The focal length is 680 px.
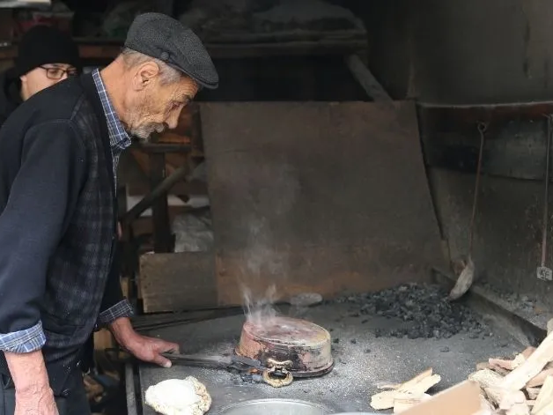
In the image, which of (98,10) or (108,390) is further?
(98,10)

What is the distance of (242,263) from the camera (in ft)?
12.3

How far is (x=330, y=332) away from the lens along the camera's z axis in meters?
3.28

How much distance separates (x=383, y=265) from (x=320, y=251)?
0.38 m

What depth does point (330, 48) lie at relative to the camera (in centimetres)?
491

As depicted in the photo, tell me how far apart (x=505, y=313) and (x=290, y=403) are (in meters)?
1.36

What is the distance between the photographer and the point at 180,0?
511 cm

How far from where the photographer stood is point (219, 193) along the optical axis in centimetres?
387

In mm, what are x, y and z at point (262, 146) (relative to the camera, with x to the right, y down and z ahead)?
(-81, -358, 4016)

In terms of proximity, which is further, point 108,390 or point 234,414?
point 108,390

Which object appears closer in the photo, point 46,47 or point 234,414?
point 234,414

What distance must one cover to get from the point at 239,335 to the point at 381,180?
1.45m

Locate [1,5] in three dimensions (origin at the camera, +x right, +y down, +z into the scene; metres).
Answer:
(-1.45, -1.06, 3.51)

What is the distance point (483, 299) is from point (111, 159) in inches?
87.3

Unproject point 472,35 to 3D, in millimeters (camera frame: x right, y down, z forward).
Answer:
(1053, -924, 3720)

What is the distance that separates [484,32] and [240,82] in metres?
2.18

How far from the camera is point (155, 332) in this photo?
126 inches

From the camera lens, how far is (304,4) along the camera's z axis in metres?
5.05

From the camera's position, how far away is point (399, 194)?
13.5 feet

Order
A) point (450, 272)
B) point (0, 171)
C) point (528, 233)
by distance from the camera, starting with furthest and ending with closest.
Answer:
point (450, 272) > point (528, 233) > point (0, 171)

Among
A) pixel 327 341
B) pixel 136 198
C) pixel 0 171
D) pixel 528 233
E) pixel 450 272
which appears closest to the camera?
pixel 0 171

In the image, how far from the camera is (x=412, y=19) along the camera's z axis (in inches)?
179

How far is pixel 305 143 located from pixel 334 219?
49cm
